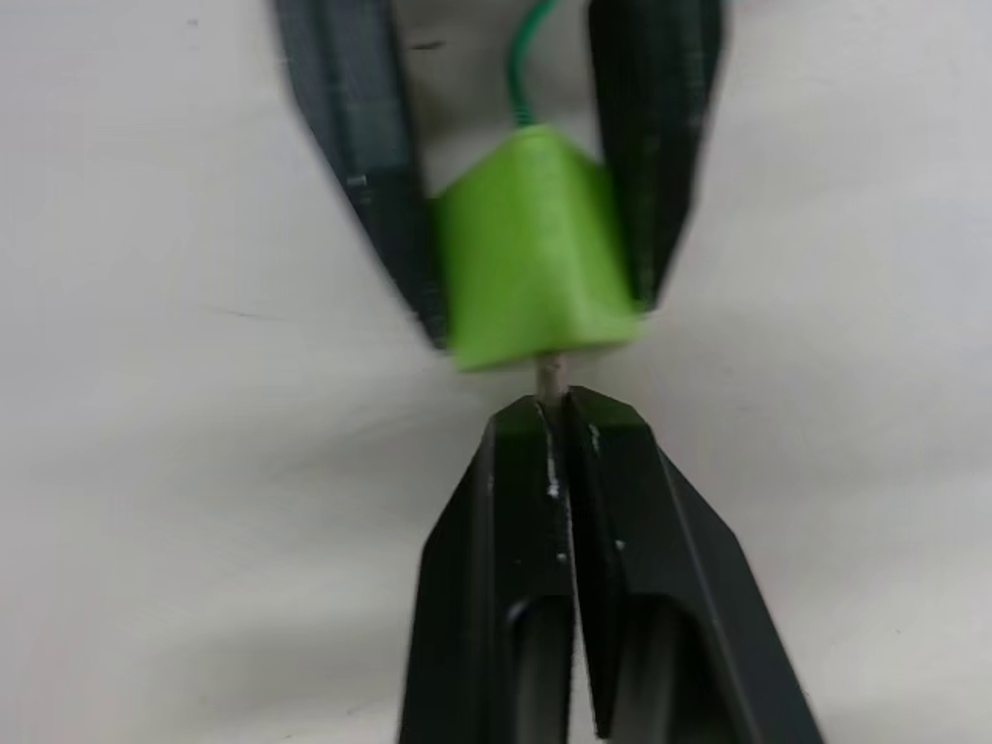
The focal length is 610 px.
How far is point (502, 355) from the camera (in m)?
0.085
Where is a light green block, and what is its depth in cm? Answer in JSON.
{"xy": [529, 236], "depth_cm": 7.9}
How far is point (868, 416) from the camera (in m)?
0.105
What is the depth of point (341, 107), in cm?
7.0
